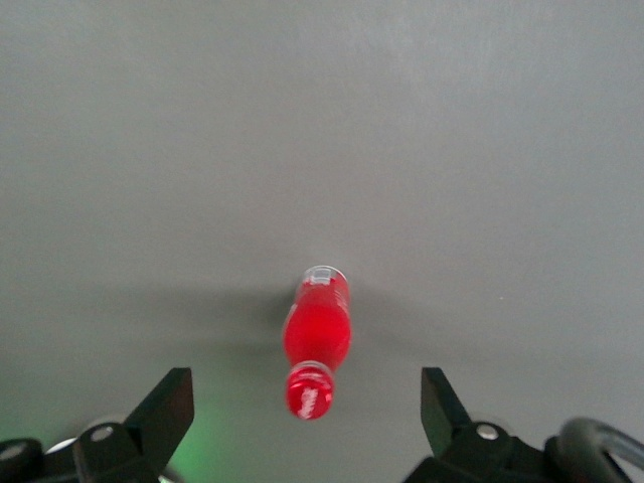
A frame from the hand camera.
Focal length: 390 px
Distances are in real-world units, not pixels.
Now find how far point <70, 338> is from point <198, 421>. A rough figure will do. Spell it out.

seventeen centimetres

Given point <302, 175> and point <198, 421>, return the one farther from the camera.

point <198, 421>

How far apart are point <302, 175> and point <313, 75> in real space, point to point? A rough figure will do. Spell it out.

nine centimetres

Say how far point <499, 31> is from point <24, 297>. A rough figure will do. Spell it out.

fifty-three centimetres

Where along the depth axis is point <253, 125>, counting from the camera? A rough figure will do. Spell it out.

thirty-six centimetres

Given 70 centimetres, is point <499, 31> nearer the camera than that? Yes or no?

yes

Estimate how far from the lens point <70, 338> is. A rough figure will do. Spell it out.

forty-two centimetres

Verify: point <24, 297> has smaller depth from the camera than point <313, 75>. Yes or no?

no

